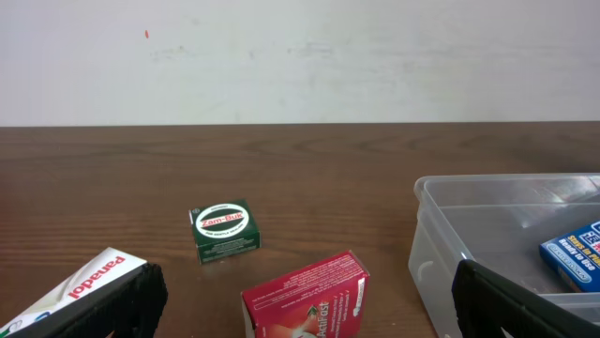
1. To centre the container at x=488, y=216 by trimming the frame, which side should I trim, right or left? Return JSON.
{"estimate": "left"}
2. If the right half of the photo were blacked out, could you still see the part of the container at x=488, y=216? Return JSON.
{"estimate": "no"}
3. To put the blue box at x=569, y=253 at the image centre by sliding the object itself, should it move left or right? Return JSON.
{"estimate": "left"}
